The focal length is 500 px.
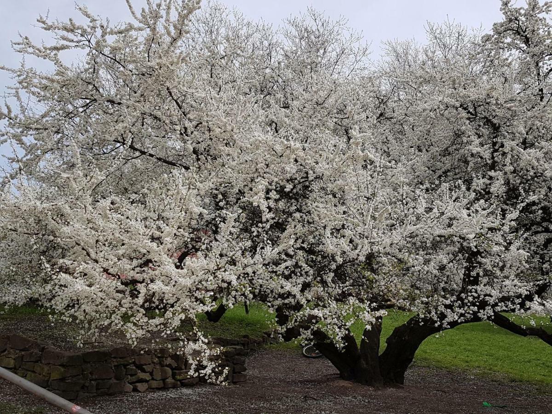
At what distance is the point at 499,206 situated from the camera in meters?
8.05

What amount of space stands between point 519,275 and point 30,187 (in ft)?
24.1

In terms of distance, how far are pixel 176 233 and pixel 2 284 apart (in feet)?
10.5

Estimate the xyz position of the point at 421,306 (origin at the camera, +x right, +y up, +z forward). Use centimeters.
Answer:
(206, -141, 702)

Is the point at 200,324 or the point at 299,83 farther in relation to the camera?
the point at 200,324

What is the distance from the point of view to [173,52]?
7516 mm

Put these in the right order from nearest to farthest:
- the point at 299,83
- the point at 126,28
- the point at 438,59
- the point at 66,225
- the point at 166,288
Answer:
the point at 166,288
the point at 66,225
the point at 126,28
the point at 299,83
the point at 438,59

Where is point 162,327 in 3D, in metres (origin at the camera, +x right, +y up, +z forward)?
(-1.29, -1.37, 5.62)

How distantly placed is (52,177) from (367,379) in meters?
6.64

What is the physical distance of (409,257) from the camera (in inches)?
268

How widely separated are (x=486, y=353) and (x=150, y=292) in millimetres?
13586

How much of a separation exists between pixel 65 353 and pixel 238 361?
10.8 feet

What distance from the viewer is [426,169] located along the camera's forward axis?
8922mm

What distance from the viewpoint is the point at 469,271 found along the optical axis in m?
7.55

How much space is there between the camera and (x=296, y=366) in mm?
12148

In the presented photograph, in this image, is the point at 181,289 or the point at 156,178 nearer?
the point at 181,289

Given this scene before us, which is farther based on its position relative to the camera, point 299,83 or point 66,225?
point 299,83

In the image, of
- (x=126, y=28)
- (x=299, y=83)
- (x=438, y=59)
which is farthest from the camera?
(x=438, y=59)

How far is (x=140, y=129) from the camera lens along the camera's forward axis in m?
7.84

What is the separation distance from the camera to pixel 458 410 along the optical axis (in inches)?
328

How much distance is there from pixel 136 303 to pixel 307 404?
3.67 m

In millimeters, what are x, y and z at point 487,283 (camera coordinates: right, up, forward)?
(3175, -1143, 7465)

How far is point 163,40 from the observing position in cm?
753
